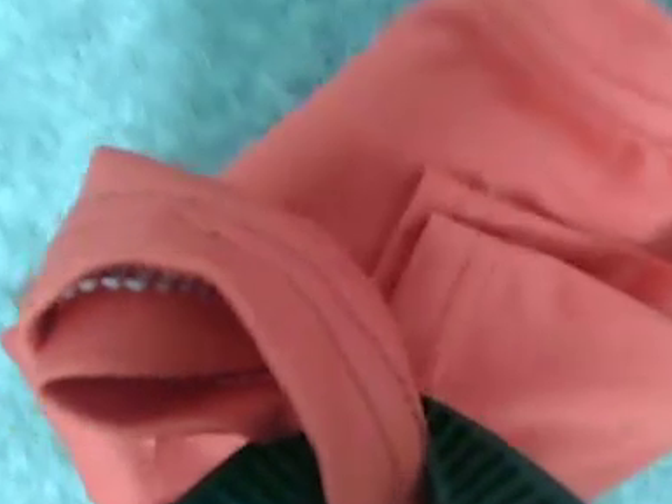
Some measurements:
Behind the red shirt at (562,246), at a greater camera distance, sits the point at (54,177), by 32 mm.
